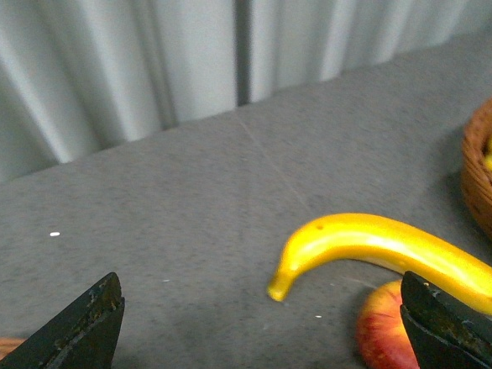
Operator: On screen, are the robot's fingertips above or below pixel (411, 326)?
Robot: above
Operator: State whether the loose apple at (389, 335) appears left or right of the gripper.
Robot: right
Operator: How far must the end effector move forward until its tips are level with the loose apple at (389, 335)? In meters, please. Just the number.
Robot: 0.065
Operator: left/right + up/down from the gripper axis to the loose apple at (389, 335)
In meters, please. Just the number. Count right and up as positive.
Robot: [0.097, -0.108]
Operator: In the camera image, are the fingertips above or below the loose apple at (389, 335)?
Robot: above
